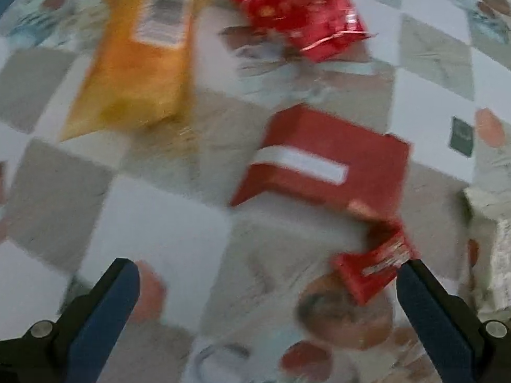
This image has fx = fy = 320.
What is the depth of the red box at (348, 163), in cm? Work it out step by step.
Physical size: about 6.9 cm
Opposite edges: (257, 154), (406, 170)
Size in pixels = sqrt((406 - 257)^2 + (170 - 154)^2) = 150 px
Distance from the camera = focal length * physical size / size in pixels = 320 * 6.9 / 150 = 14.7 cm
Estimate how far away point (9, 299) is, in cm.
12.3
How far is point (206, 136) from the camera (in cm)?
16.1
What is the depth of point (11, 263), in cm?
12.9
